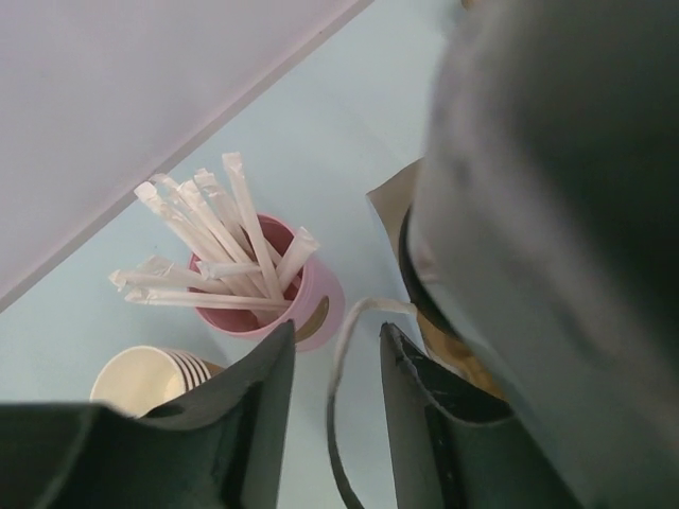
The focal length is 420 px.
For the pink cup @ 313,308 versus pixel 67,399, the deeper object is the pink cup @ 313,308.
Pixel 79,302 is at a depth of fifty-four centimetres.
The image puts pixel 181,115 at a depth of fifty-seven centimetres.
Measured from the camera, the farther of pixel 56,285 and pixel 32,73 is pixel 56,285.
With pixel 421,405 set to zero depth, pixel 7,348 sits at forty-six centimetres.
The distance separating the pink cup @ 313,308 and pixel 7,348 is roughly forty-six centimetres.
